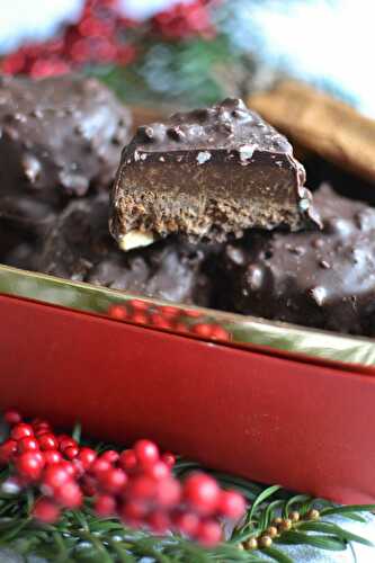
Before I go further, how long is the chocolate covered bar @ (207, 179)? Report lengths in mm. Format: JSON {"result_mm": 42}
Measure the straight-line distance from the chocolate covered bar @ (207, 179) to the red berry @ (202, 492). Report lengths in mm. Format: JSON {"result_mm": 72}
